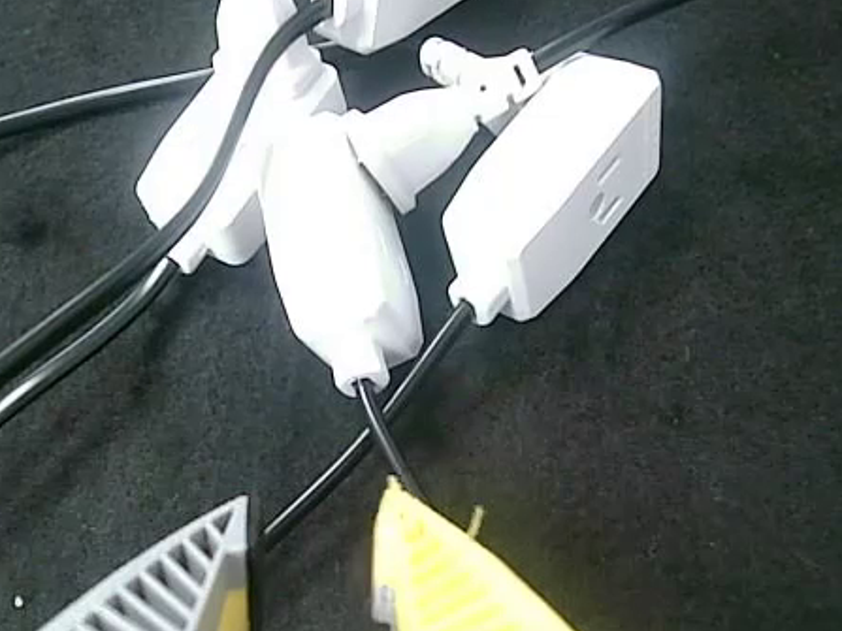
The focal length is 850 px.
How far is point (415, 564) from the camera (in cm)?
11.3
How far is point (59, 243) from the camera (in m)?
0.22
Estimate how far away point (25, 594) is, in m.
0.18
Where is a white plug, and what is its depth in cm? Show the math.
Position in the image: (571, 164)
Endpoints: (463, 301), (646, 68)
Size in pixels = √((646 − 463)² + (301 − 68)²) = 296 px
Real size ≈ 5.6 cm
Distance = focal length × real size / size in pixels = 850 × 5.6 / 296 = 16.1 cm
